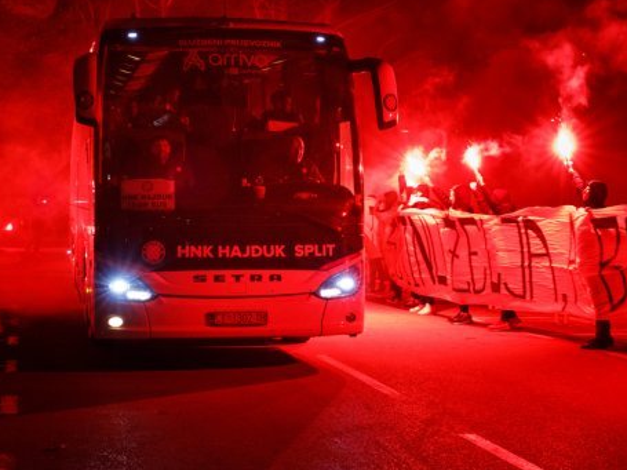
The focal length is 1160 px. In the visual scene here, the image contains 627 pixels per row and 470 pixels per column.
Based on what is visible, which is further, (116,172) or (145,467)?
(116,172)

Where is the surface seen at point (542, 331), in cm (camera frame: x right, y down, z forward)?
(311, 131, 1591)

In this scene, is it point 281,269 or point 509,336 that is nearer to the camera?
point 281,269

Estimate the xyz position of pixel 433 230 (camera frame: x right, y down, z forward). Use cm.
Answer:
(184, -7, 1794)

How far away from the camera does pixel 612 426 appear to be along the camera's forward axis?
8.72m

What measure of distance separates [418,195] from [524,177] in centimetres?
1938

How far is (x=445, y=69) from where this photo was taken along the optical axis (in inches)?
1585

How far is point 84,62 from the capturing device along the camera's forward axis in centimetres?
1122

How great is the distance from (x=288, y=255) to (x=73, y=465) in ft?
14.5

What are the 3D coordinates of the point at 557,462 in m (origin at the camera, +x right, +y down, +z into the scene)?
(1.55, 1.44, 7.47)

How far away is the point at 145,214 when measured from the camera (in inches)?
444

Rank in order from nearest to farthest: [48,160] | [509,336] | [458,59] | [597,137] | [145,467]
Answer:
[145,467]
[509,336]
[597,137]
[458,59]
[48,160]

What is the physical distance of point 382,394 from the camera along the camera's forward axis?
10.2 m

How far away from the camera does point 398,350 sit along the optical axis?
13.3m

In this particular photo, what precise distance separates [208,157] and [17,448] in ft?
14.3

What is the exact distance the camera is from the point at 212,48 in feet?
38.5

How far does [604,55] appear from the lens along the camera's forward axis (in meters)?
31.0

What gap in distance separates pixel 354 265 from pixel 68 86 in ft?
118

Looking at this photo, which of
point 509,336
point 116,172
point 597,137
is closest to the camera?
point 116,172

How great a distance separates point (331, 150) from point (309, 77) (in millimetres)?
790

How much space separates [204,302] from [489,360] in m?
3.26

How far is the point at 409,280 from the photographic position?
19.1 m

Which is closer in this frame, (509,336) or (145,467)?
(145,467)
